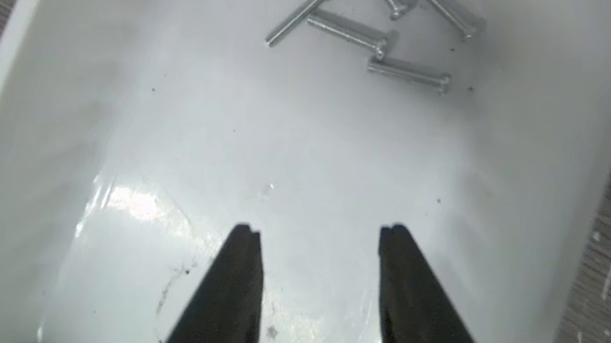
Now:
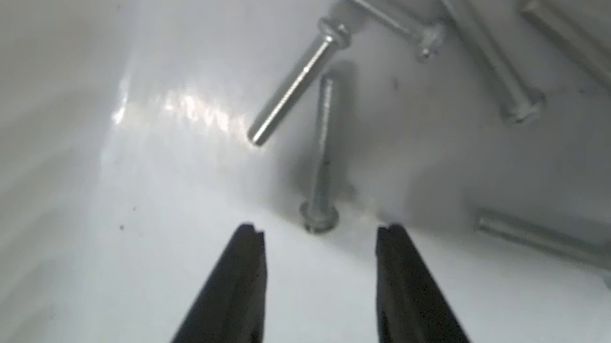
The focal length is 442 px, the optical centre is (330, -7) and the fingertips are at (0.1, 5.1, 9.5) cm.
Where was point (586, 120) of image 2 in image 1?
[424, 22]
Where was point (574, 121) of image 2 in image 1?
[419, 23]
